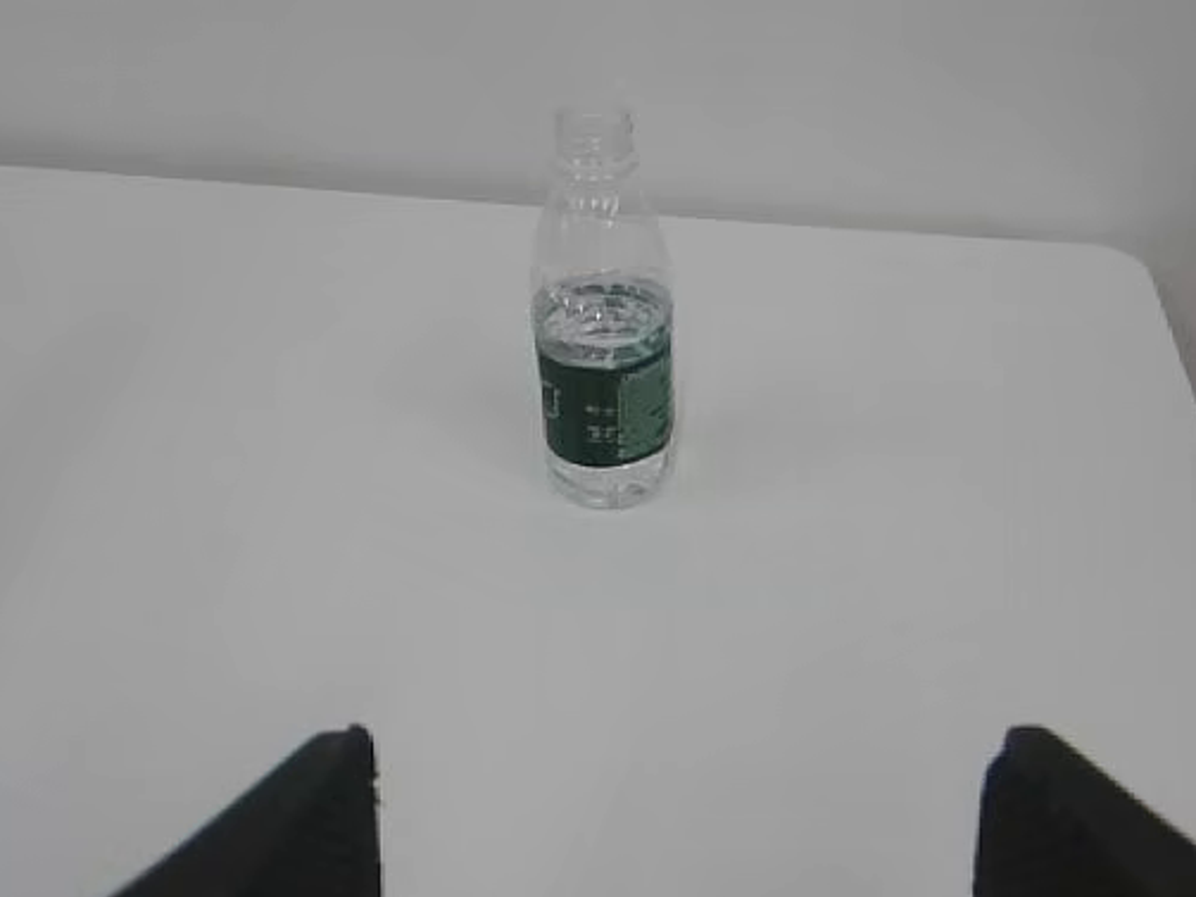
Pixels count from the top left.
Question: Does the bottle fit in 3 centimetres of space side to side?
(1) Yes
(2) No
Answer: (2) No

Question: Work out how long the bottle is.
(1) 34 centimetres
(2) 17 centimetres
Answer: (2) 17 centimetres

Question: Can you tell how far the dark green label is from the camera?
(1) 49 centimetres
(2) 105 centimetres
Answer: (1) 49 centimetres

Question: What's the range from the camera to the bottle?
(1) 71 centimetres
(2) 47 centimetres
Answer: (2) 47 centimetres

